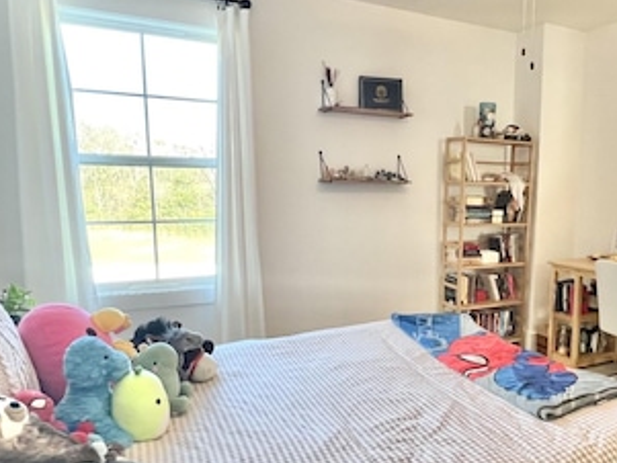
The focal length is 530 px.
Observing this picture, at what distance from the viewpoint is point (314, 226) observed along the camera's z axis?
11.3 feet

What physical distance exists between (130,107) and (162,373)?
6.26 ft

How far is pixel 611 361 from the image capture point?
3222 millimetres

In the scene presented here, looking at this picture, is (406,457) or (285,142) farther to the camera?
(285,142)

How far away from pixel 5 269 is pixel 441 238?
2.45m

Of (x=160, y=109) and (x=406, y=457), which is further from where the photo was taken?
(x=160, y=109)

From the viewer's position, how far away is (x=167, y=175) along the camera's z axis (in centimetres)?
324

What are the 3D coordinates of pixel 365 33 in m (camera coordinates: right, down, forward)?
(0.41, -1.25, 3.45)

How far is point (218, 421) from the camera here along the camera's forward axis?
158 cm

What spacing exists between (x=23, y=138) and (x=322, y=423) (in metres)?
2.15

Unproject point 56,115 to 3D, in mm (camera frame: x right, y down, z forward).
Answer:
(-1120, -535, 2948)

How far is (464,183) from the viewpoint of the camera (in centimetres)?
347

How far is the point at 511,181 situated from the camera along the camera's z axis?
353 cm

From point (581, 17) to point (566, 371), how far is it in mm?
2719

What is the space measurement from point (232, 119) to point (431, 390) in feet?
6.60

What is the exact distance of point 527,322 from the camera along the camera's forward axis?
3.65 metres

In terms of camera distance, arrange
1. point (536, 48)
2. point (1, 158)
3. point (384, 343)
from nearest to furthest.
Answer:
point (384, 343) → point (1, 158) → point (536, 48)

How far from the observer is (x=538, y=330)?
12.0 feet

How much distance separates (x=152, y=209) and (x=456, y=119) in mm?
2033

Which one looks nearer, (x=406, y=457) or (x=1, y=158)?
(x=406, y=457)

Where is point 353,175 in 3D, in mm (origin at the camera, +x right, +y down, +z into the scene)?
(323, -352, 3409)

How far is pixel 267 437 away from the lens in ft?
4.70

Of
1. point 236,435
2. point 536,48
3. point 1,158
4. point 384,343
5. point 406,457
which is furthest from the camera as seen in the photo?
point 536,48
